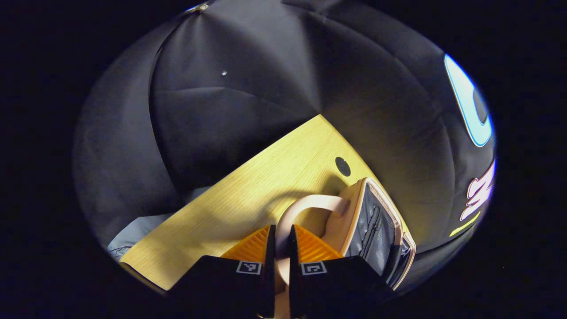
The range from the camera to the spot at (297,250) is 8.7 cm.
Between the spot at (310,104) and the spot at (351,125), the distance is 11.9 cm.
Of the spot at (310,104) and the spot at (396,119), the one in front from the camera's view is the spot at (396,119).
Seen from the camera, the spot at (265,229) lies at a depth of 12.8 cm.
Of the two, the spot at (351,125) and the spot at (316,223), the one nearest the camera is the spot at (316,223).
